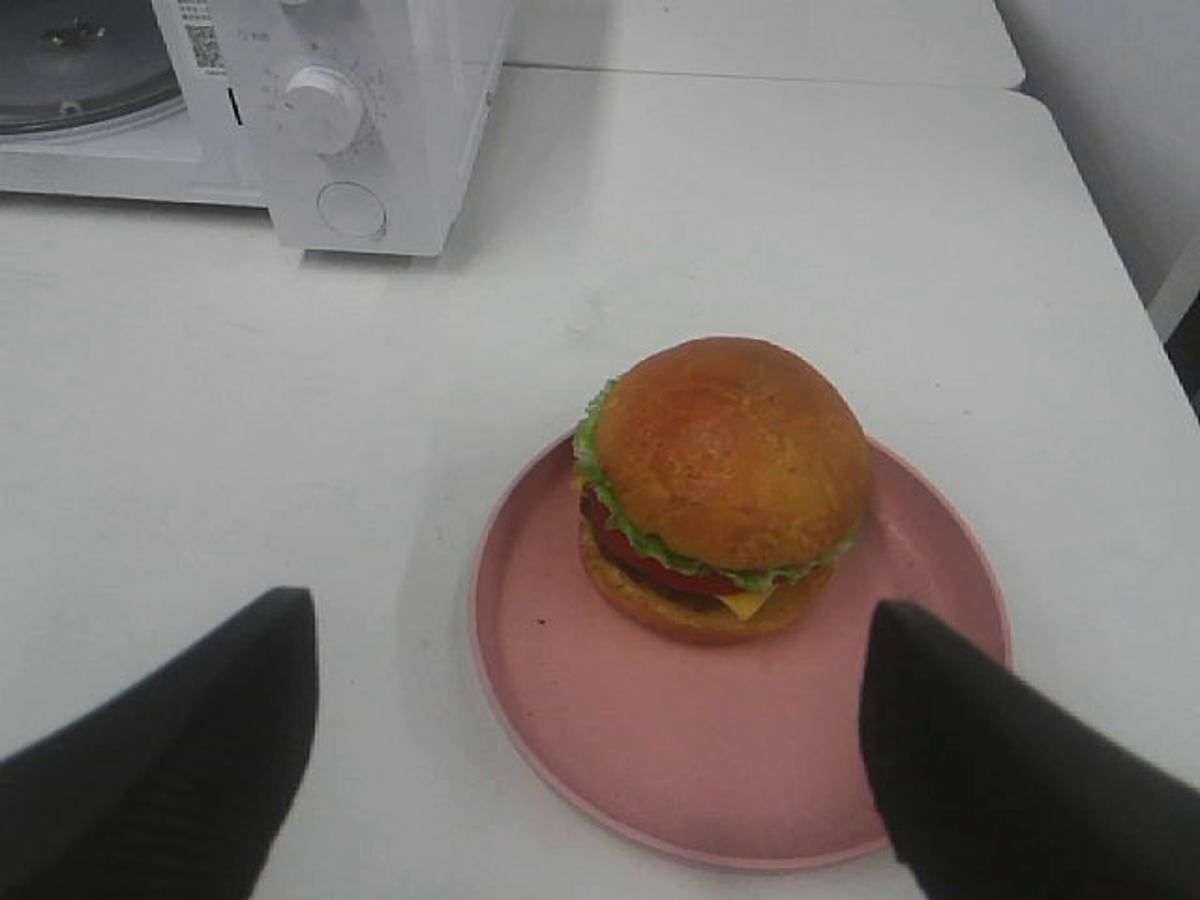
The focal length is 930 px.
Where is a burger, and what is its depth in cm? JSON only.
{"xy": [722, 488], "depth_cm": 33.1}
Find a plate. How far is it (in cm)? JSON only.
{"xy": [732, 752], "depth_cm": 34.5}
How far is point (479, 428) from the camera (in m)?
0.451
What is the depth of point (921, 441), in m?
0.450
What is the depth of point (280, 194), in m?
0.494
